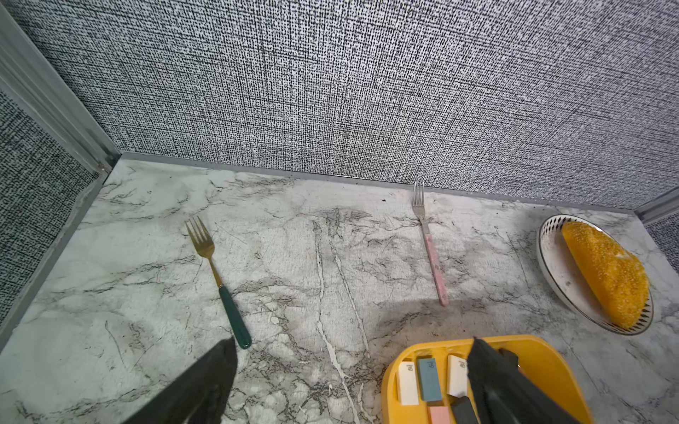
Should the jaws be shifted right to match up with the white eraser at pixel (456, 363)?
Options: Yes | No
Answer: Yes
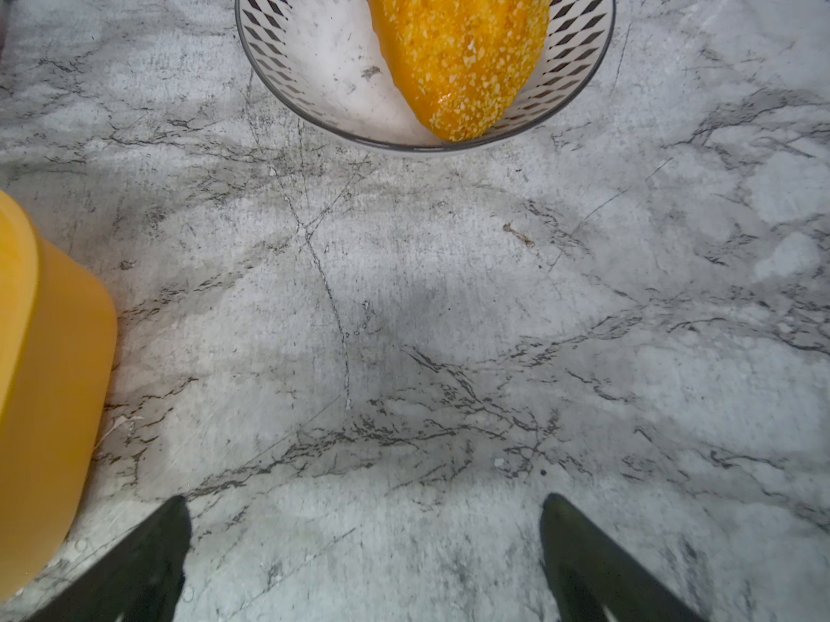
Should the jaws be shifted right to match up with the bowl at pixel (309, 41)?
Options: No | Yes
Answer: No
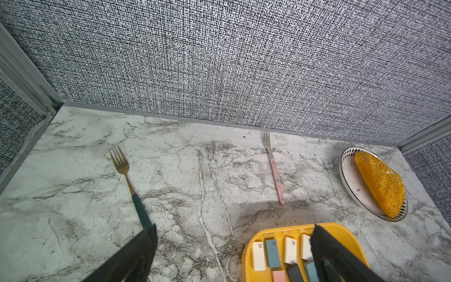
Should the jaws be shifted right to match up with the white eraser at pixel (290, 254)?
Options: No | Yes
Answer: Yes
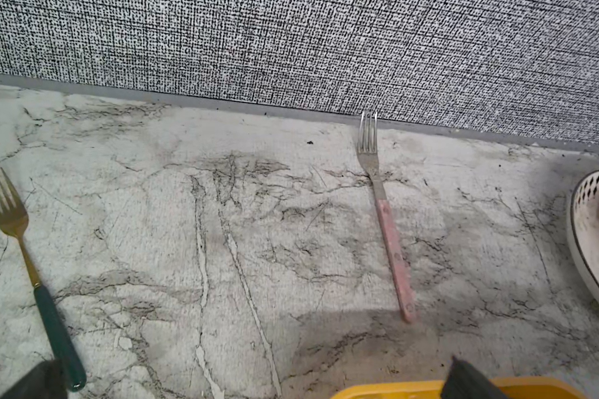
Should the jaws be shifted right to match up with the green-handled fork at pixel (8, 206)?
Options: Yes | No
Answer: No
